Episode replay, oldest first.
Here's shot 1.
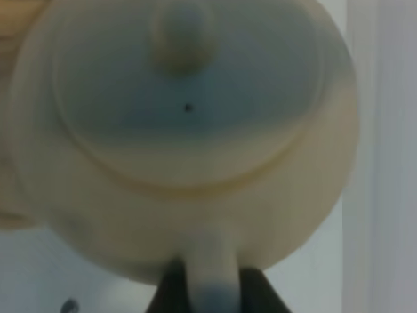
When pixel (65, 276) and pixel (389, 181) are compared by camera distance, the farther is pixel (389, 181).
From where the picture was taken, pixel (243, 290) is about 104 millimeters away.
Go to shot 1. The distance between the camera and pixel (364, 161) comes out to 491 millimeters.
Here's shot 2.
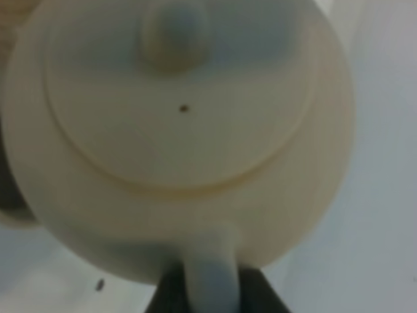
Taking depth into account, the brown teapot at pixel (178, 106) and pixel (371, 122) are 380 millimeters apart.
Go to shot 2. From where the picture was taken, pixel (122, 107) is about 115 millimeters away.
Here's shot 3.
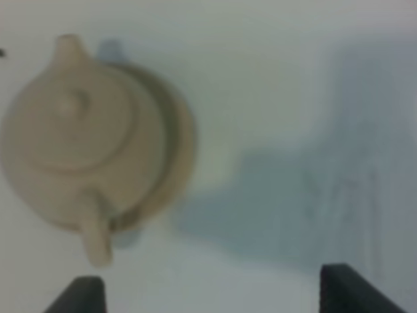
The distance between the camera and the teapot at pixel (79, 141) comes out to 262 millimeters.
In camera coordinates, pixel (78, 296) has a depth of 104 millimeters.
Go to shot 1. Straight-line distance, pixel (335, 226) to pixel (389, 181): 66 millimeters.
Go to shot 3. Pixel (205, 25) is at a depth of 366 millimeters.
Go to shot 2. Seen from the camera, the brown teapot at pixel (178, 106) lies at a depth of 116 millimeters.
